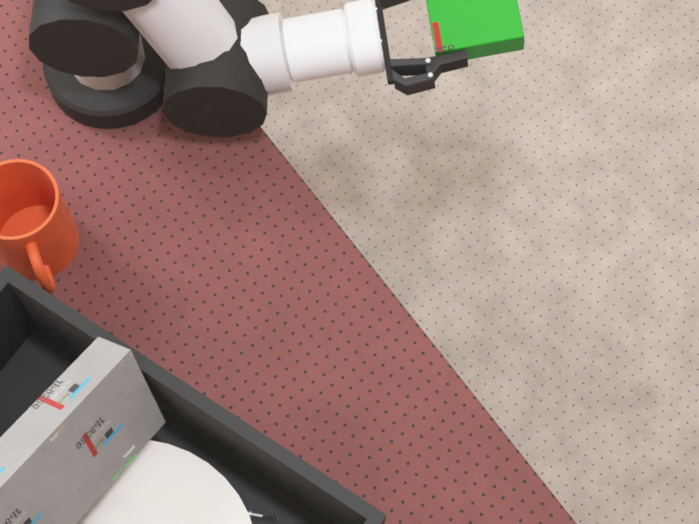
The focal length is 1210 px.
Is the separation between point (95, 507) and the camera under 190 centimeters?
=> Yes
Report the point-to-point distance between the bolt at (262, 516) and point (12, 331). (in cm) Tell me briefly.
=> Close to 29.0 centimeters.
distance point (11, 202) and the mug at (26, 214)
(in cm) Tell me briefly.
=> The distance is about 2.6 centimeters.
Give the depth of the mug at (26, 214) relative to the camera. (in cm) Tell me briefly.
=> Depth: 122.0 centimeters.
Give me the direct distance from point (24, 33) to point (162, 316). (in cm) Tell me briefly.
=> Looks like 36.2 centimeters.
